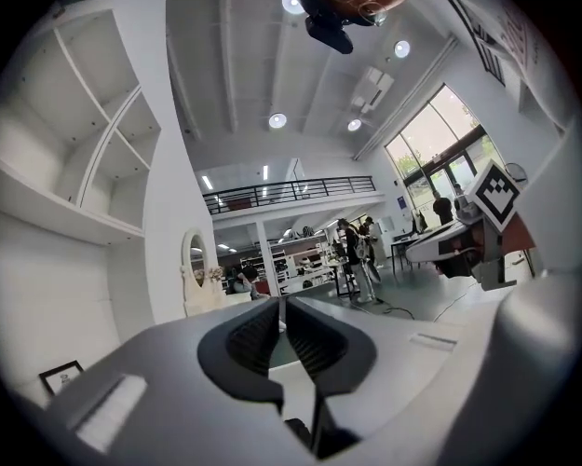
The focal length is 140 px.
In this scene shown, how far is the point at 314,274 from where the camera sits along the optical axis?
15.505ft

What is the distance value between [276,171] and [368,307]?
579.4 cm

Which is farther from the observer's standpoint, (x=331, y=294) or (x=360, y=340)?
(x=331, y=294)

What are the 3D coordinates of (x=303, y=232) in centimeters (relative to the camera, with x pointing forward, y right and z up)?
(488.8, 42.3, 1.6)

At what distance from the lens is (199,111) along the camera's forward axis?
3.197 meters

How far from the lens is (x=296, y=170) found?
5.812 metres

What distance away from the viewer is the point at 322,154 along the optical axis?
5602 mm

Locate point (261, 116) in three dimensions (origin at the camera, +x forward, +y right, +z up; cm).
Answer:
(415.6, -105.8, 428.5)

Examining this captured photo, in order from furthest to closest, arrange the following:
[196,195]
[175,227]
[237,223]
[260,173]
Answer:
[260,173] → [237,223] → [196,195] → [175,227]

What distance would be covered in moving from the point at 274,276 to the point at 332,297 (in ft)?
5.957

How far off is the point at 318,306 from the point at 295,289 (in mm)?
4811

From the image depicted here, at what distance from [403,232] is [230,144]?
25.106ft

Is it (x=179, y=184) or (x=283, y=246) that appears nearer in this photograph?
(x=179, y=184)

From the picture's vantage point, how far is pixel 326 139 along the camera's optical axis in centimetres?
557.7

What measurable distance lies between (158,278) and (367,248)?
2770mm

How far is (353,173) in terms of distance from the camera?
226.97 inches

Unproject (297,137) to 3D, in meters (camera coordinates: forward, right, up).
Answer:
(5.196, 0.299, 4.009)

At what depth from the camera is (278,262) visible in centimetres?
466.0

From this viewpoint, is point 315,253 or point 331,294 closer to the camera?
point 331,294

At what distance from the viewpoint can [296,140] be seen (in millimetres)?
5225

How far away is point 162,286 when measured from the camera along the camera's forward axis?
0.688 m

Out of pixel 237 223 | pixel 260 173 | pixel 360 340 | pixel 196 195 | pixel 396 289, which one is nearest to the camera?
pixel 360 340

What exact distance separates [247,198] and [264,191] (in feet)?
2.248
